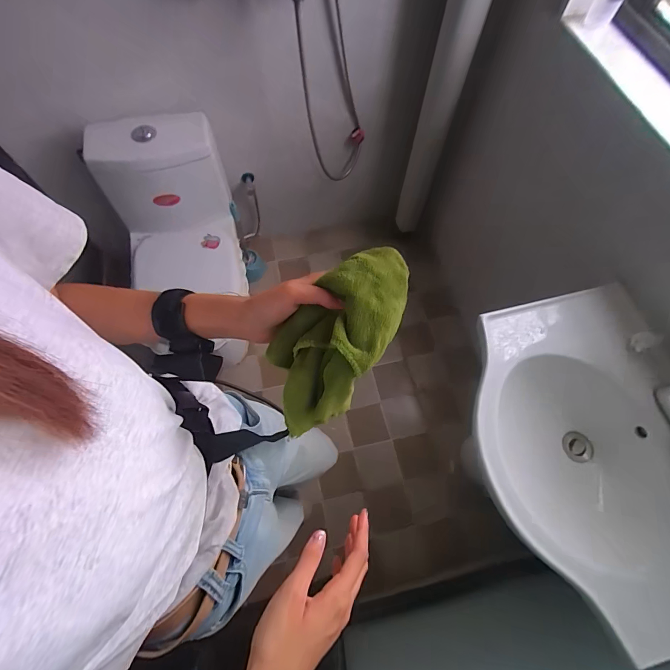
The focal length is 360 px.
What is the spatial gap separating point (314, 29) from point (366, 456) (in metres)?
1.358

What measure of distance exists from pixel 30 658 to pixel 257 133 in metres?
1.422

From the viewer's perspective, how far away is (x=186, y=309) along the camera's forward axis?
1.156ft

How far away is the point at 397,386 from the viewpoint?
1.507 m

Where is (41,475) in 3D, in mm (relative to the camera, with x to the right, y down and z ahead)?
(-155, 74, 188)

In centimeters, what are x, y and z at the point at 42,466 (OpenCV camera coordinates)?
(-15.6, 7.0, 18.9)

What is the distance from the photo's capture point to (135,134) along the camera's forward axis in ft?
3.449

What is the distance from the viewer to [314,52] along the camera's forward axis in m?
0.971

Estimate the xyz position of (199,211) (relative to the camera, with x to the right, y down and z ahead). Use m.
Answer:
(-0.458, -0.417, 1.201)

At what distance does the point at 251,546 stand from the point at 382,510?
1.005 m

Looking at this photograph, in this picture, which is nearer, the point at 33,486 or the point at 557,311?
the point at 33,486

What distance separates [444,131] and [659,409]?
4.213 feet

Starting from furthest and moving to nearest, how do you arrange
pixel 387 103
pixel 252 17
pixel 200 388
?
pixel 387 103
pixel 252 17
pixel 200 388

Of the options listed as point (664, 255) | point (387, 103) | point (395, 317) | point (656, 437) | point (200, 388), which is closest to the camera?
point (395, 317)

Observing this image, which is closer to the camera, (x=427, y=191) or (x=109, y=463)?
(x=109, y=463)

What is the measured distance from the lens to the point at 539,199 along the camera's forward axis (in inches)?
50.38

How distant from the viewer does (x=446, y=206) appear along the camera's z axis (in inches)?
63.48

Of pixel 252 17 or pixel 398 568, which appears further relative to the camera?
pixel 398 568

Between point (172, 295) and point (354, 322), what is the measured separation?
195mm

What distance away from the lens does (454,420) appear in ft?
4.557

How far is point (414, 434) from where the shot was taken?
1415 millimetres

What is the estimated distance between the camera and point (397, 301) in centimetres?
31.2

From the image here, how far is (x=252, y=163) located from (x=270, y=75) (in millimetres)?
339
